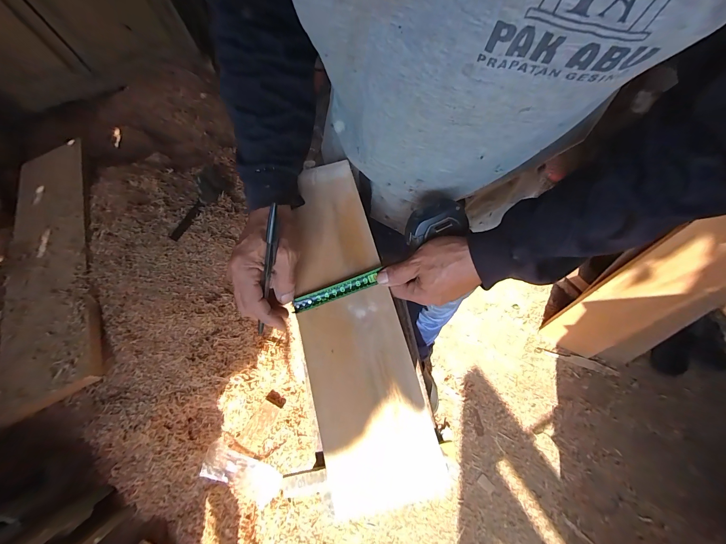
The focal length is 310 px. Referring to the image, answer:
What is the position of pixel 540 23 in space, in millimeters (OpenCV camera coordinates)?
(97, -136, 167)

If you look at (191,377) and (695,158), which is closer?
(695,158)

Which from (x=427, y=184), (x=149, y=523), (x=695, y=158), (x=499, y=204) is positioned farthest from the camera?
(x=149, y=523)

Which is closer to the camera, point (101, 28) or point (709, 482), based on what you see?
point (709, 482)

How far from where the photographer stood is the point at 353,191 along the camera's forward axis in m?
0.420

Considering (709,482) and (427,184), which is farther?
(709,482)

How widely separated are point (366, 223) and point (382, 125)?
129 millimetres

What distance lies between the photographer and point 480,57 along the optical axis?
19.1 centimetres

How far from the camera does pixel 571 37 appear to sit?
0.557ft

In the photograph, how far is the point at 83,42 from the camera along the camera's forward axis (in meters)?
1.302

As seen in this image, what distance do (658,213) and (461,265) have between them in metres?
0.157

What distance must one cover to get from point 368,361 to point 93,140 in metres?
1.747

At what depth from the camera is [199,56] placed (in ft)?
4.984

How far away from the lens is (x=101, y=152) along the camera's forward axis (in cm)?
137.0

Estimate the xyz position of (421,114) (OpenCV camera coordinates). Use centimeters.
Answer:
(4.9, -13.0, 25.2)

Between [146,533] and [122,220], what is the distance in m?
0.949

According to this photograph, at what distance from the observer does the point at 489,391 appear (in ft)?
3.614

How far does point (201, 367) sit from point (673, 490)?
151.6 centimetres

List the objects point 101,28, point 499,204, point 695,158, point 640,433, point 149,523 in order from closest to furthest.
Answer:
point 695,158, point 499,204, point 149,523, point 640,433, point 101,28

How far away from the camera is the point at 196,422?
912 millimetres

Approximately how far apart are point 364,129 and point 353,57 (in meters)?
0.070

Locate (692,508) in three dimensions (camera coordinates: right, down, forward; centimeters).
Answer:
(102.0, 73.2, 94.7)

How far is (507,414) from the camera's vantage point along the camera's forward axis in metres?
1.070
